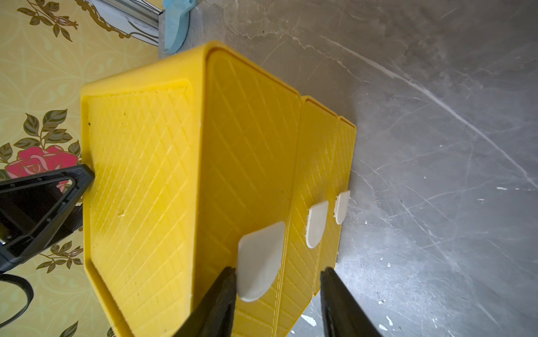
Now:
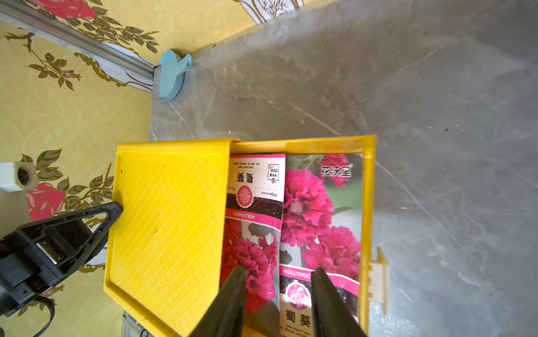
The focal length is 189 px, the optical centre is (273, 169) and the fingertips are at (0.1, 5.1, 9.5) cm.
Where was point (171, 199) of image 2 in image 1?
[134, 166]
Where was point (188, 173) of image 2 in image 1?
[151, 125]
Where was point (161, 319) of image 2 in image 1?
[132, 331]
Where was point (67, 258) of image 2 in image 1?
[21, 236]
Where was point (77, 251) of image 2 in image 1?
[34, 228]
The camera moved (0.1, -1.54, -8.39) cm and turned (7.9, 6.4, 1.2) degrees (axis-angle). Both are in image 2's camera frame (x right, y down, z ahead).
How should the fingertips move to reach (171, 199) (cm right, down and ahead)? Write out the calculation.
In image 1: (134, 166)
Lens distortion: small
Corrected for the turn = (134, 166) rotated by (-7.9, -6.4, -1.2) degrees = (97, 197)
Disparity in x = 97 − 171 = -74 px
Pixels from centre = 97 − 273 = -176 px
Depth = (focal length × move right − pixels from centre × move ahead) / disparity = (189 × 0.1 − (-176) × (-8.39)) / (-74) = (18.9 − 1476.64) / (-74) = -1457.74 / (-74) = 19.7 cm
Right of the camera ≈ -10.6 cm
Down from the camera ≈ 2.9 cm
Offset = (right, down, depth) − fingertips = (-10.6, 2.9, 19.7) − (0.1, 5.1, 9.5) = (-10.7, -2.2, 10.2) cm
Between the fingers? no
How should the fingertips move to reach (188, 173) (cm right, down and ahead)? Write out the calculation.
In image 1: (151, 125)
Lens distortion: small
Corrected for the turn = (151, 125) rotated by (-7.9, -6.4, -1.2) degrees = (121, 152)
Disparity in x = 121 − 188 = -67 px
Pixels from centre = 121 − 273 = -152 px
Depth = (focal length × move right − pixels from centre × move ahead) / disparity = (189 × 0.1 − (-152) × (-8.39)) / (-67) = (18.9 − 1275.28) / (-67) = -1256.38 / (-67) = 18.8 cm
Right of the camera = (x − centre x) × depth / focal length = (188 − 273) × 18.8 / 189 = -8.5 cm
Down from the camera = (y − centre y) × depth / focal length = (173 − 169) × 18.8 / 189 = 0.4 cm
Offset = (right, down, depth) − fingertips = (-8.5, 0.4, 18.8) − (0.1, 5.1, 9.5) = (-8.6, -4.7, 9.3) cm
Between the fingers? no
